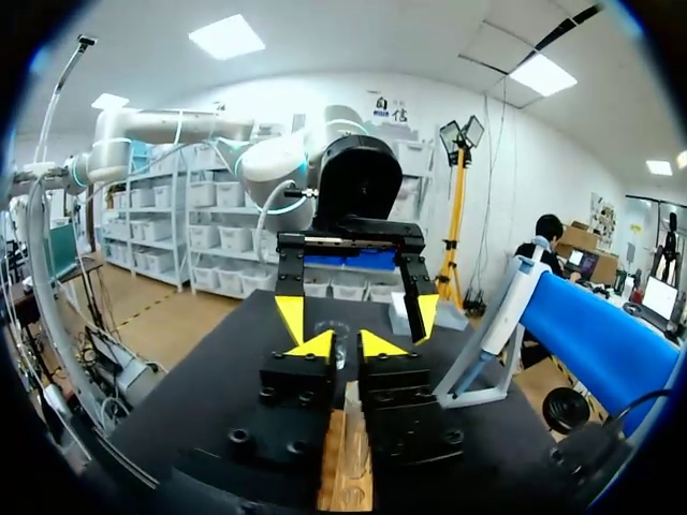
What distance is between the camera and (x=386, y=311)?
662 mm

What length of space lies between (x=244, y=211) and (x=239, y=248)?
1.122 feet

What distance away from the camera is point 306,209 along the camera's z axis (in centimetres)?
39.4

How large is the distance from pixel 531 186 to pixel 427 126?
157.2 centimetres

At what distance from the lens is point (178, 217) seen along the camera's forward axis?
6.721 ft

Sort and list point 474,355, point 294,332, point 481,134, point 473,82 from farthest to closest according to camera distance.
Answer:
point 473,82, point 481,134, point 474,355, point 294,332

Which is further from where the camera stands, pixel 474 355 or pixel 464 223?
pixel 464 223

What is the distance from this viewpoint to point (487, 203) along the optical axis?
2.191m

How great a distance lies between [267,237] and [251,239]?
0.808ft

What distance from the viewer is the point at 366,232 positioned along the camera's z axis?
19.5 cm

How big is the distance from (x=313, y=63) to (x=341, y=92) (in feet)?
1.646

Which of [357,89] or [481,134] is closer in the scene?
[481,134]

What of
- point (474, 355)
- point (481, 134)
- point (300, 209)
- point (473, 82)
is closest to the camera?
point (474, 355)

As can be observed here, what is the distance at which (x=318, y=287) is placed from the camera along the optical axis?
199.0 cm

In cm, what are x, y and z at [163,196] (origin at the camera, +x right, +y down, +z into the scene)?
(-205.5, -59.8, 185.5)

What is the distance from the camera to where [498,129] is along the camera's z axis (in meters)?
1.990

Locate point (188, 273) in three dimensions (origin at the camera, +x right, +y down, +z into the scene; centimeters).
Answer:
(-190.8, 27.1, 221.5)

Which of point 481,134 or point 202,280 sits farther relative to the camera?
point 202,280

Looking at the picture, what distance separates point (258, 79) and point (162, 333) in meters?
2.915

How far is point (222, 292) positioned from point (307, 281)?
90.0 cm

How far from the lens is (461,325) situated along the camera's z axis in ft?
1.742

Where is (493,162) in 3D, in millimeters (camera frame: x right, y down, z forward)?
(1682, -1018, 2088)

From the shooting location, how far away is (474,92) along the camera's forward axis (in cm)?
191.2
